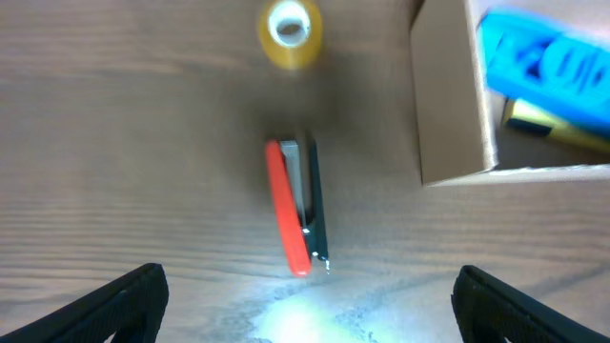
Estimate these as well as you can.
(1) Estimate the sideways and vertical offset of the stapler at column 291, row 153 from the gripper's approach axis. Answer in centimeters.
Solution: 1.2cm left and 2.2cm down
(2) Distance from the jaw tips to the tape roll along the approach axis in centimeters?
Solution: roughly 21.0cm
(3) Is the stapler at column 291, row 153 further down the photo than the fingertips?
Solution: no
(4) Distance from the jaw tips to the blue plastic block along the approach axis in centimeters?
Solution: roughly 15.5cm
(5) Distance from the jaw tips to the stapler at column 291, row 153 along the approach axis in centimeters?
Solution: roughly 15.3cm
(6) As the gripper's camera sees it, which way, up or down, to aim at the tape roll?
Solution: up
